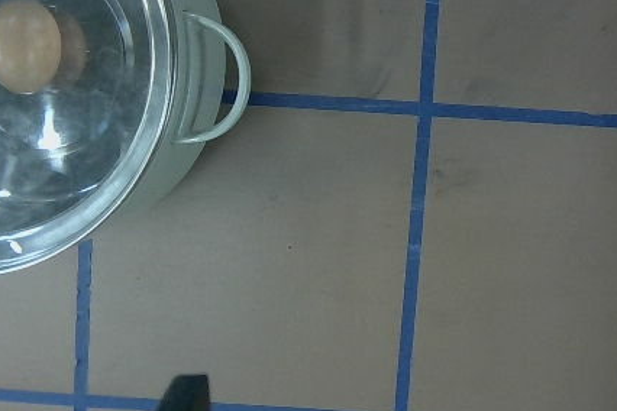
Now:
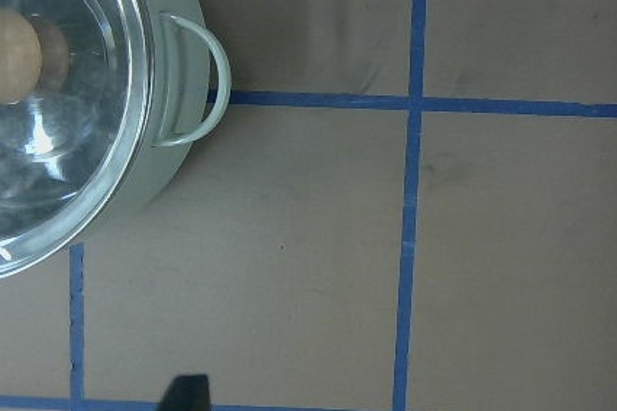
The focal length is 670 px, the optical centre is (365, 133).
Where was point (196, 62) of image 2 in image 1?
[213, 63]
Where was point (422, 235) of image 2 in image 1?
[428, 239]
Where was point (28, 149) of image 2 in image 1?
[41, 145]
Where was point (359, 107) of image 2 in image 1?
[370, 111]
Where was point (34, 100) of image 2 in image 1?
[48, 97]
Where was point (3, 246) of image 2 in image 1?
[19, 238]
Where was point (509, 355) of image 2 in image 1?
[511, 360]
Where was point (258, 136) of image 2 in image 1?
[269, 137]
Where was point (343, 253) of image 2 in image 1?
[350, 255]
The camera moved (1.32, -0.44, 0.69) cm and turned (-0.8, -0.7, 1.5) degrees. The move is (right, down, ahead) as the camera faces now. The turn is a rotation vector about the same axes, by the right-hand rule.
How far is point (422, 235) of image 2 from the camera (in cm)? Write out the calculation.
Same point in image 1: (428, 239)
Lens distortion: small
Without the rotation = (428, 239) rotated by (0.8, 0.7, -1.5) degrees = (439, 228)
Disparity in x = 439 − 422 = 17 px
Pixels from centre = 439 − 365 = 74 px
Depth = (focal length × move right − pixels from centre × move ahead) / disparity = (670 × 1.32 − 74 × 0.69) / 17 = (884.4 − 51.06) / 17 = 833.34 / 17 = 49.0 cm
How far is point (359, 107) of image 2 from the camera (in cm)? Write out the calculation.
Same point in image 1: (370, 111)
Lens distortion: small
Without the rotation = (370, 111) rotated by (0.8, 0.7, -1.5) degrees = (377, 101)
Disparity in x = 377 − 359 = 18 px
Pixels from centre = 377 − 365 = 12 px
Depth = (focal length × move right − pixels from centre × move ahead) / disparity = (670 × 1.32 − 12 × 0.69) / 18 = (884.4 − 8.28) / 18 = 876.12 / 18 = 48.7 cm
